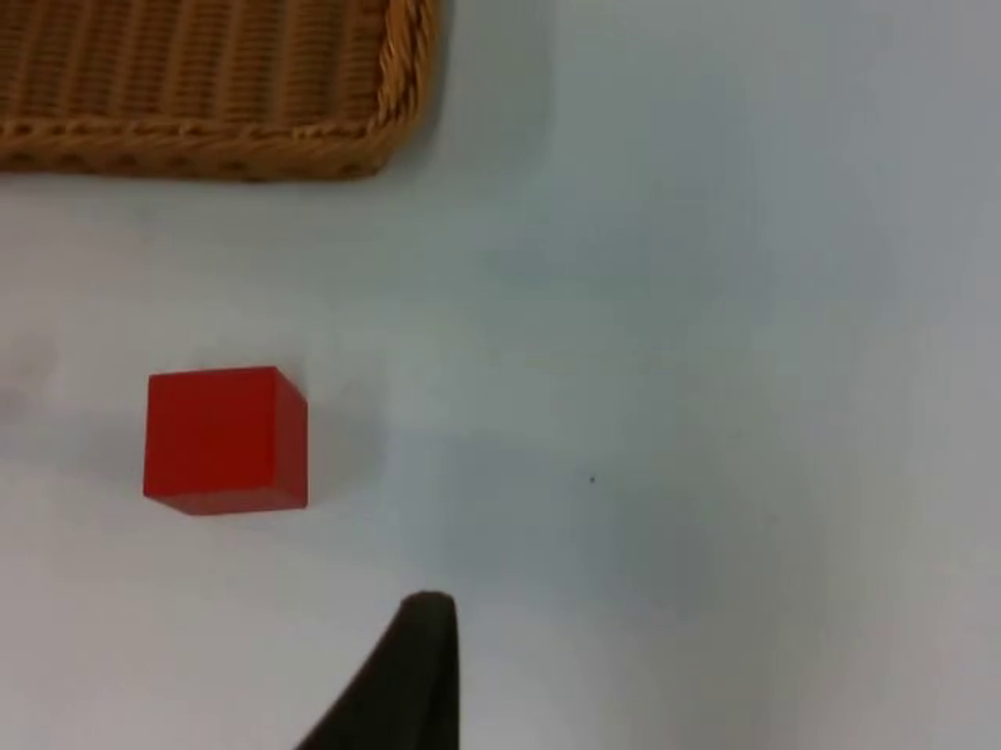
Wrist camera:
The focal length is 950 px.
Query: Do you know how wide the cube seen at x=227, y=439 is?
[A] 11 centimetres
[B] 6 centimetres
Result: [B]
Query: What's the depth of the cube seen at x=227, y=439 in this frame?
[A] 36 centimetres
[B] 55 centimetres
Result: [A]
